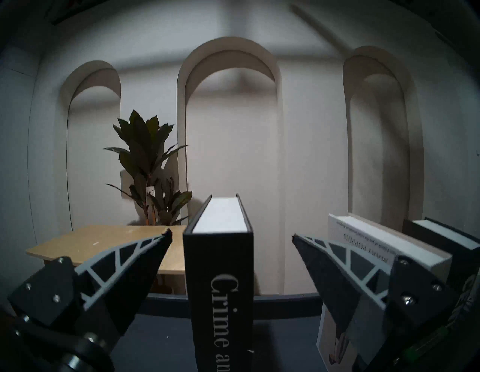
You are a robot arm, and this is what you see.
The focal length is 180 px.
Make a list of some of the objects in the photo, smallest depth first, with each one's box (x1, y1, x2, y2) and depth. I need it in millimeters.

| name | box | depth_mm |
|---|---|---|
| black book | [183, 194, 254, 372] | 98 |
| white book | [328, 214, 452, 282] | 139 |
| light wooden table | [26, 225, 186, 293] | 868 |
| green potted plant | [105, 110, 192, 225] | 1114 |

